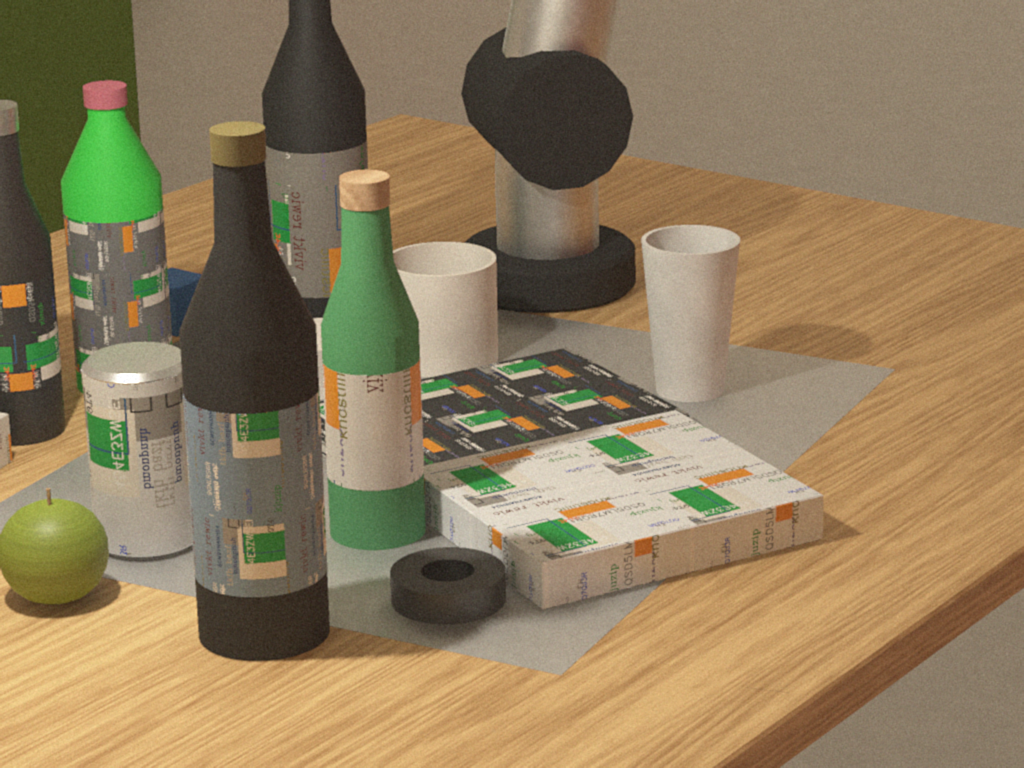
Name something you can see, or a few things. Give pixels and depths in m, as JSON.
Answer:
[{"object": "cup", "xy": [690, 307], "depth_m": 1.905}, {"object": "can", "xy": [138, 449], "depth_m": 1.669}]

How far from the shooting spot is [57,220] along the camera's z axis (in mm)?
3841

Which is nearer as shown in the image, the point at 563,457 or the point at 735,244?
the point at 563,457

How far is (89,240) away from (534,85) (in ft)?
1.188

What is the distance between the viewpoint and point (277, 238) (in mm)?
2039

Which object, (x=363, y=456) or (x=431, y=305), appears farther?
(x=431, y=305)

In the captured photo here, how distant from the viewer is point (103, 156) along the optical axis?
75.25 inches

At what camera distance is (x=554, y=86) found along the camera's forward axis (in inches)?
81.37

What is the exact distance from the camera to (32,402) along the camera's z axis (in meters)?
1.874

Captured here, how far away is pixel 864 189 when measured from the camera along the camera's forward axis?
15.371ft

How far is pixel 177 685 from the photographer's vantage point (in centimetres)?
153.8

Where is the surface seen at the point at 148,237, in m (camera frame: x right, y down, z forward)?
(-0.254, -0.102, 1.933)

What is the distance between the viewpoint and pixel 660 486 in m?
1.716

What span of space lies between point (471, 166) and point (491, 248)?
35.9cm

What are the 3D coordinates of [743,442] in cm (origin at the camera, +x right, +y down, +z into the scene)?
(15.6, 3.9, 186.4)

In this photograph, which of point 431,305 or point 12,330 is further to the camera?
point 431,305

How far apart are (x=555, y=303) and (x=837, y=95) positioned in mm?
3252

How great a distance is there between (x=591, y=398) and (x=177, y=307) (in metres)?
0.353
